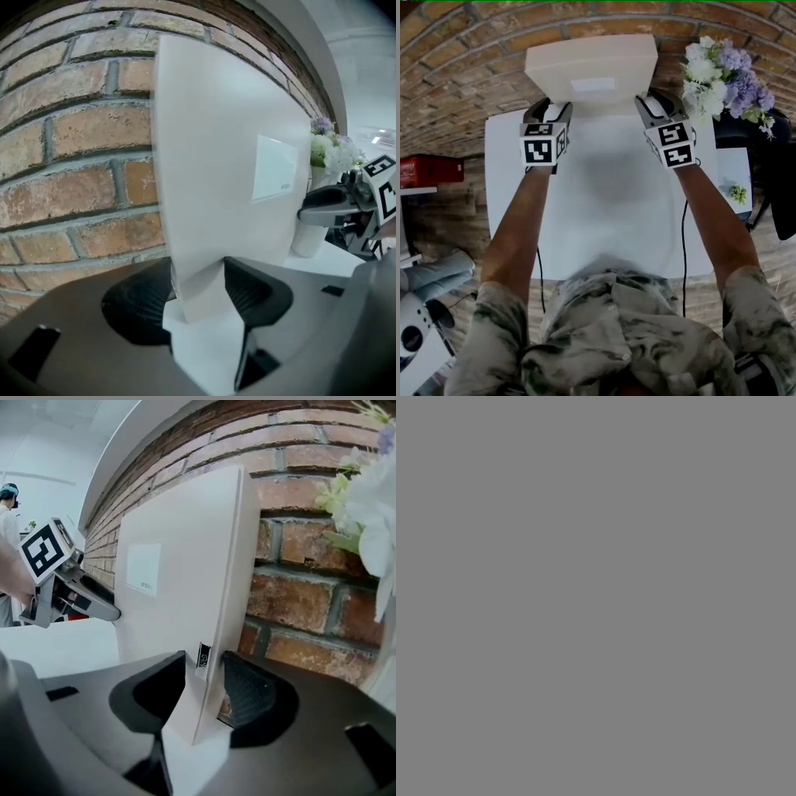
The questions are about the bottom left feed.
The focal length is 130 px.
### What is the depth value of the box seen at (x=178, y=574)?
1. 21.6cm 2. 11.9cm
2.

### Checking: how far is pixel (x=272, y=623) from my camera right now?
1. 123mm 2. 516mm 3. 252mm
1.

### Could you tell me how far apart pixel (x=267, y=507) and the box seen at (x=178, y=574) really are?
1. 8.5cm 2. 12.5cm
2.

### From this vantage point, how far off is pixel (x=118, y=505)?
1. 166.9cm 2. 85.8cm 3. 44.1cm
3.

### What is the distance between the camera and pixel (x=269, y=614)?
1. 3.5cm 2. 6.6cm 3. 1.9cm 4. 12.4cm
4.

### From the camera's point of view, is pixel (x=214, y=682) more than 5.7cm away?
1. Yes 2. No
1.

